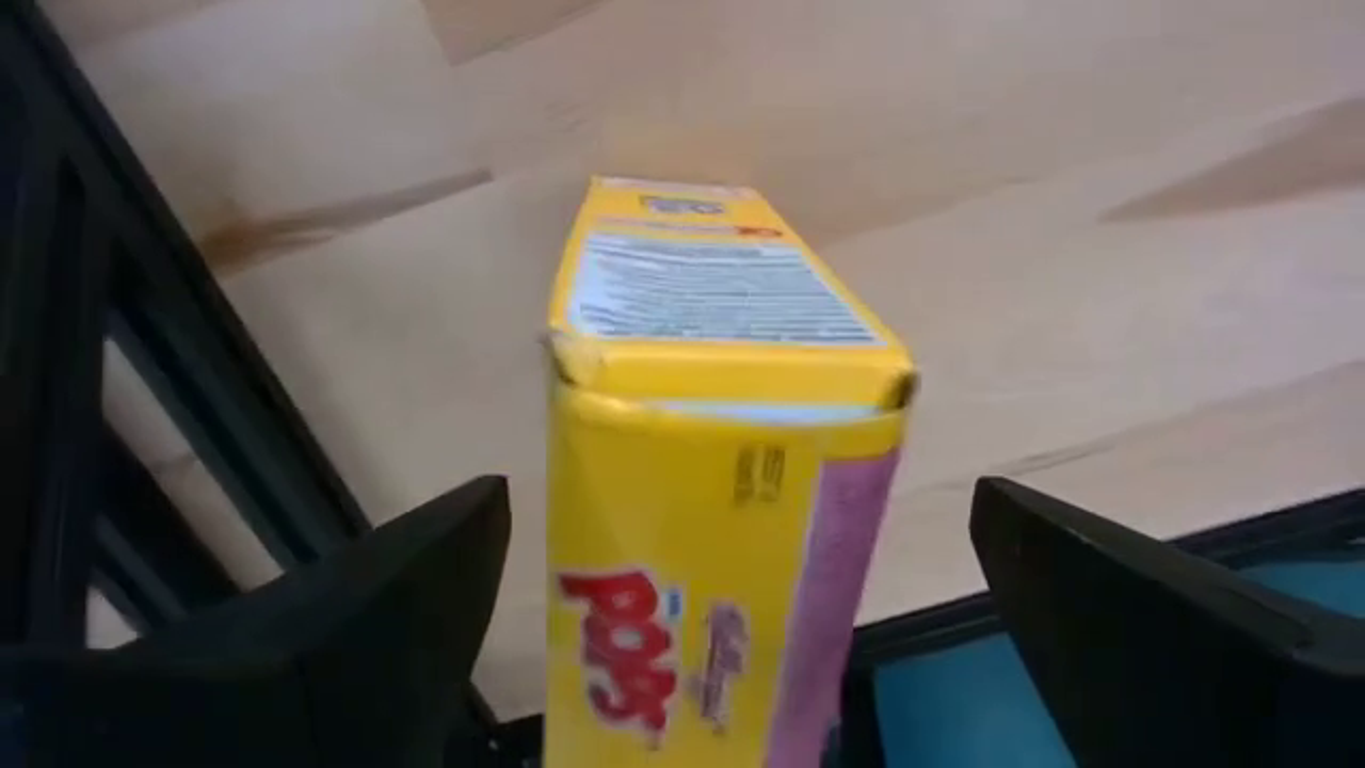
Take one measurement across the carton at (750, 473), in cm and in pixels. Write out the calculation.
True size ≈ 3.9 cm
Edge pixels: (548, 472), (891, 474)
Apparent size = √((891 − 548)² + (474 − 472)²) = 343 px
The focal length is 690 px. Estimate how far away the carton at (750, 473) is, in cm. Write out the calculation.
Distance = focal length × true size / apparent size = 690 × 3.9 / 343 = 7.8 cm
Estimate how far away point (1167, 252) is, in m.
0.20
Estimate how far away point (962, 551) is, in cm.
25.0
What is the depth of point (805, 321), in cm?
8.5
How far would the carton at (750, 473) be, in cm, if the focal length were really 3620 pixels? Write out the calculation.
Distance = focal length × true size / apparent size = 3620 × 3.9 / 343 = 41.2 cm
